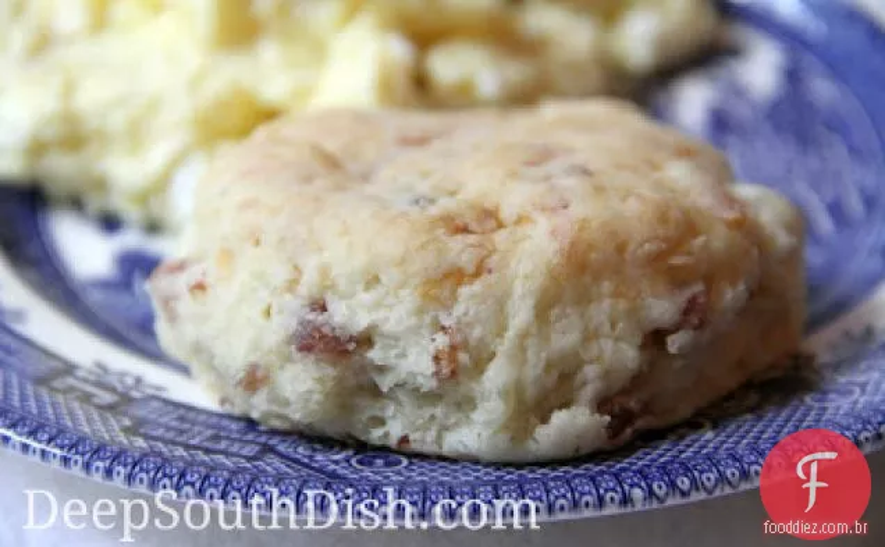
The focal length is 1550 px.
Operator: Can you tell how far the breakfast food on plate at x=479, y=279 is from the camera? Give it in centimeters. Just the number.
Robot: 16.1
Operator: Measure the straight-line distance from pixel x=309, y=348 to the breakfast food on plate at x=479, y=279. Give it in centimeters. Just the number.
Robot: 1.9
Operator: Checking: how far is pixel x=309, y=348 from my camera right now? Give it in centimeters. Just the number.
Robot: 16.3
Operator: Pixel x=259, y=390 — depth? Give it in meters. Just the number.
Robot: 0.167
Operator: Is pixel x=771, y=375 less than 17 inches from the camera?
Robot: Yes
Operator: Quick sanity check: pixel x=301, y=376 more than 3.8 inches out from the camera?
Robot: Yes
